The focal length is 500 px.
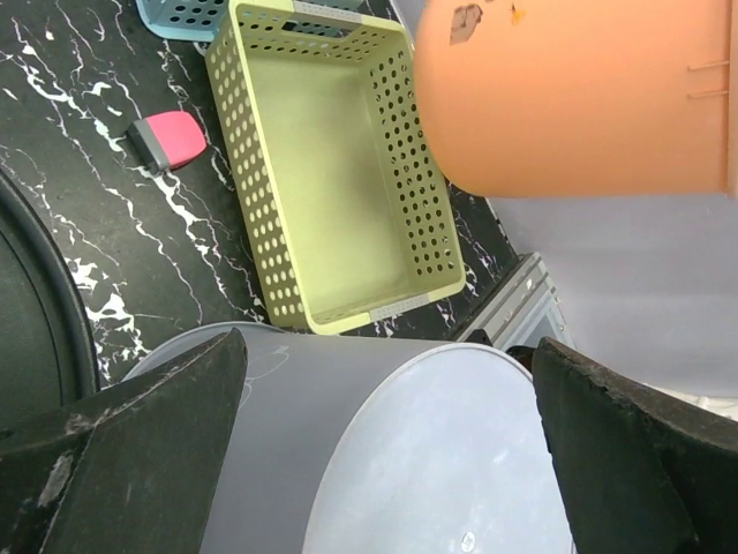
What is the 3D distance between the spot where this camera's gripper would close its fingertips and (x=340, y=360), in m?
0.11

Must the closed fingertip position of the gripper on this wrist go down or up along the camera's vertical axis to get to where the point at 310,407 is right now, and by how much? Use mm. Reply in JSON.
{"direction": "down", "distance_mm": 39}

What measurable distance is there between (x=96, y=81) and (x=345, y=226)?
0.26m

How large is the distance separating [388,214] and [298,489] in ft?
1.43

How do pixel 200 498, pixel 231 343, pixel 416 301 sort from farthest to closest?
pixel 416 301 > pixel 231 343 > pixel 200 498

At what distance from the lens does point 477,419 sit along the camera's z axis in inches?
9.84

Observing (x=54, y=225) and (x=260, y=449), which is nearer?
(x=260, y=449)

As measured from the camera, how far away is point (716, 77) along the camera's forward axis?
10.50 inches

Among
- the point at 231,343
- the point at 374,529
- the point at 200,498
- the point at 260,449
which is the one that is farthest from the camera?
the point at 260,449

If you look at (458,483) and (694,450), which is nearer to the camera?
(694,450)

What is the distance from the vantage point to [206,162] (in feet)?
1.53

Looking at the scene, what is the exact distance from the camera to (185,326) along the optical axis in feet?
1.42

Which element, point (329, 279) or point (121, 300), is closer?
point (121, 300)

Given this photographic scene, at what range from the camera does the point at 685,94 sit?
0.915ft

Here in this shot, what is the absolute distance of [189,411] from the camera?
112mm

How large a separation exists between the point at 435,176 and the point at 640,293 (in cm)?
37.8

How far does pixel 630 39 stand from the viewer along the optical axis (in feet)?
0.94

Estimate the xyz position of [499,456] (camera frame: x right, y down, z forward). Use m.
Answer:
(0.069, 0.094, 0.256)

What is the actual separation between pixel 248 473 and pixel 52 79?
354mm

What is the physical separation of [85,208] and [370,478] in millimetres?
325

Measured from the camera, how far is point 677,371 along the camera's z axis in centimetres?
73.2

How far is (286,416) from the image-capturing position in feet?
0.76

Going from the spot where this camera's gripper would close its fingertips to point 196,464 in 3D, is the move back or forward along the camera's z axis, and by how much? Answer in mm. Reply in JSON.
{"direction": "back", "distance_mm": 33}

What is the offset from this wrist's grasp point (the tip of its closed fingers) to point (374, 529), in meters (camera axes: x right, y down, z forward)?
(-0.003, 0.083, 0.053)

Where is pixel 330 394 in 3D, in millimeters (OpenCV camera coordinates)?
(-17, 53, 225)

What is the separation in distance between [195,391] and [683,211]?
0.66 metres

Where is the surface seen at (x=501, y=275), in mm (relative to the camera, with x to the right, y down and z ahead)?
(196, -2, 731)
